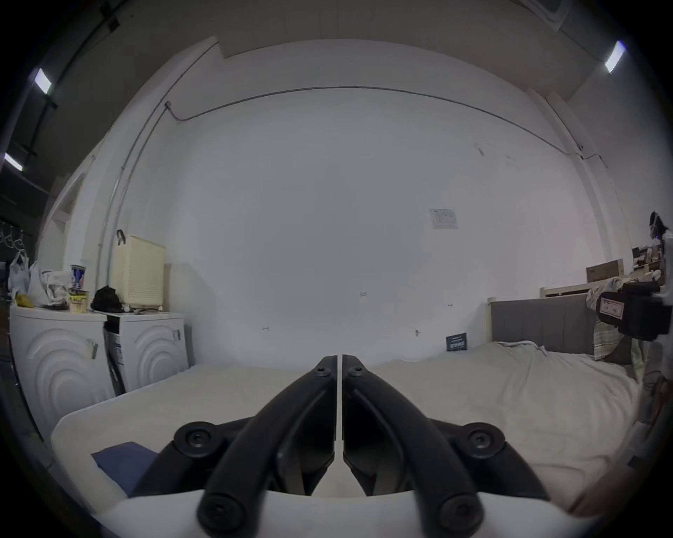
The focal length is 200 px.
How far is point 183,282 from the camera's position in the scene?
1263mm

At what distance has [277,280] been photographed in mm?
1262

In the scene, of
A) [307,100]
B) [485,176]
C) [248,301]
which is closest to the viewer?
[248,301]

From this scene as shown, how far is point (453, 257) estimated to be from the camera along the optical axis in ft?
4.181

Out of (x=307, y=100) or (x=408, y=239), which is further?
(x=307, y=100)

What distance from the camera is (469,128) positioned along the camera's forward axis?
151.4 centimetres

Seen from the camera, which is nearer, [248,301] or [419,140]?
[248,301]

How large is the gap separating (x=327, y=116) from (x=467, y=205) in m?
1.488

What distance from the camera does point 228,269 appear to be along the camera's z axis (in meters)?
1.278

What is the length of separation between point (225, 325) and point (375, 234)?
121.0 centimetres

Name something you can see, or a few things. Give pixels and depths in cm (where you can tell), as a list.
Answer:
- folded blue shirt (121, 461)
- bed (456, 392): 58.6 cm

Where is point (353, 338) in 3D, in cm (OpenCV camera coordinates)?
(10.0, 42.8, 119.2)

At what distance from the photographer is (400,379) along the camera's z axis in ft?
2.731

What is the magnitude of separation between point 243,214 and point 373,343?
4.216 ft

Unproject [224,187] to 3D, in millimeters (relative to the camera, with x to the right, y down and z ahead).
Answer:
(-926, -677, 1397)

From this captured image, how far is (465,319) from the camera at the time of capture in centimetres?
119.8

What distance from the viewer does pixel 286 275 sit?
1.266 meters

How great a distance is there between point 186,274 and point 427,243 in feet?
5.941
